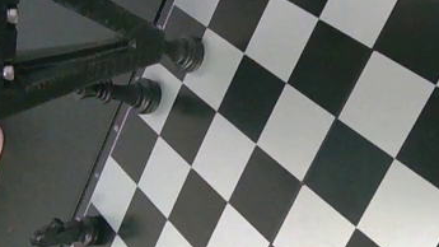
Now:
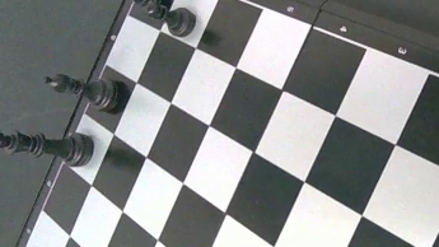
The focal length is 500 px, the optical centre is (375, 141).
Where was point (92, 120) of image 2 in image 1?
[159, 65]
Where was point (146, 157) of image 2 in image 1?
[217, 111]
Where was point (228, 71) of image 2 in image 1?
[310, 22]
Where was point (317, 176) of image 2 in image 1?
[410, 153]
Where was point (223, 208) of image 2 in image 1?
[299, 176]
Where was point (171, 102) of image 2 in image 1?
[244, 52]
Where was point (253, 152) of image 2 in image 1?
[336, 117]
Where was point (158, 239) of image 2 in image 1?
[228, 201]
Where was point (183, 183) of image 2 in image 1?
[256, 144]
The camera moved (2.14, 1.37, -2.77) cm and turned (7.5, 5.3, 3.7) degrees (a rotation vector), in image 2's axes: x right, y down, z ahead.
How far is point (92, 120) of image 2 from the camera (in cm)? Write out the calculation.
Match in image 1: (159, 65)
Lens distortion: small
With the camera's turn undone = (159, 65) rotated by (-7.5, -5.3, -3.7) degrees = (102, 145)
Parallax in y = 145 − 120 = 25 px
Pixels from centre = 145 − 141 = 4 px
Depth = (focal length × move down − pixels from centre × move ahead) / parallax = (500 × 1.37 − 4 × (-2.77)) / 25 = (685 − (-11.08)) / 25 = 696.08 / 25 = 27.8 cm
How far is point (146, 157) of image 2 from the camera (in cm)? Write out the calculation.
Match in image 1: (217, 111)
Lens distortion: small
With the camera's turn undone = (217, 111) rotated by (-7.5, -5.3, -3.7) degrees = (164, 189)
Parallax in y = 189 − 157 = 32 px
Pixels from centre = 189 − 141 = 48 px
Depth = (focal length × move down − pixels from centre × move ahead) / parallax = (500 × 1.37 − 48 × (-2.77)) / 32 = (685 − (-132.96)) / 32 = 817.96 / 32 = 25.6 cm
